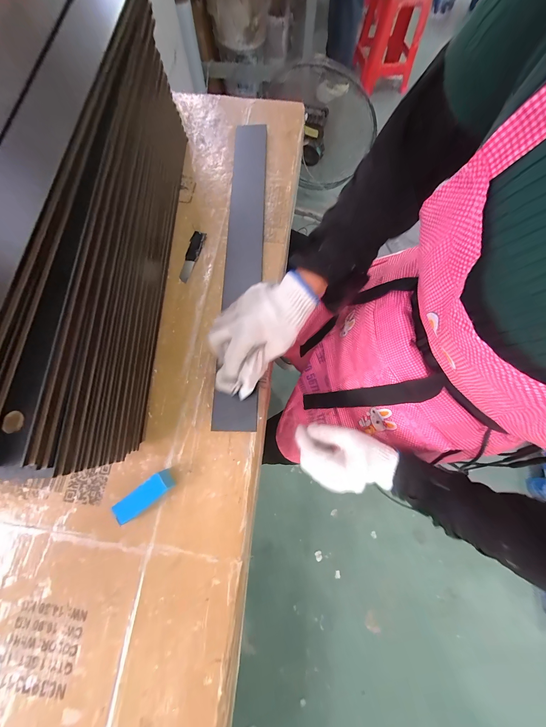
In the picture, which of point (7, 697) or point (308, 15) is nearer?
point (7, 697)

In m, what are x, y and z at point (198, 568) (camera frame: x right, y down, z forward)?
(-0.090, 0.247, 0.290)

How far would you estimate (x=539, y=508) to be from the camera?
9.60 inches

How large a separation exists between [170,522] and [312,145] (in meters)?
1.425

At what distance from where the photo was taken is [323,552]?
0.940 meters

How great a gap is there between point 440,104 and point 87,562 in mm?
604

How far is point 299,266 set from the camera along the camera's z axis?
0.300 meters

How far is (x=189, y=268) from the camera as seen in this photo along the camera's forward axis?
1.354 feet

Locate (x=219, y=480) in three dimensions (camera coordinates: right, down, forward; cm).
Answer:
(-7.1, 15.4, 31.7)

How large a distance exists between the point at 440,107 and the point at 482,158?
0.107 metres

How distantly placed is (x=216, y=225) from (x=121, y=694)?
2.072 ft

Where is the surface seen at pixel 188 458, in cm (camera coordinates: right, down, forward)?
(-11.4, 12.8, 32.4)

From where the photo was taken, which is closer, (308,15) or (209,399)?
(209,399)

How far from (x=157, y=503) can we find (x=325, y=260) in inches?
14.62

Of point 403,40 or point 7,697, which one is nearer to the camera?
point 7,697

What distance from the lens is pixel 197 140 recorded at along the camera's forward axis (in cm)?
49.8

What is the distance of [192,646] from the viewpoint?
26.8 centimetres

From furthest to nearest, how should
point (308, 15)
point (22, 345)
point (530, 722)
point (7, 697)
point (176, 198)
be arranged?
point (308, 15)
point (530, 722)
point (176, 198)
point (7, 697)
point (22, 345)

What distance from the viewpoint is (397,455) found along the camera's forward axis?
0.325 metres

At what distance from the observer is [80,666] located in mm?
261

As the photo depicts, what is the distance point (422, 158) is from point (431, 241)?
3.87 inches

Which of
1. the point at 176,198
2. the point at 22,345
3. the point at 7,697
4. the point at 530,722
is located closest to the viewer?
the point at 22,345

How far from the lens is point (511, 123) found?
0.474 ft
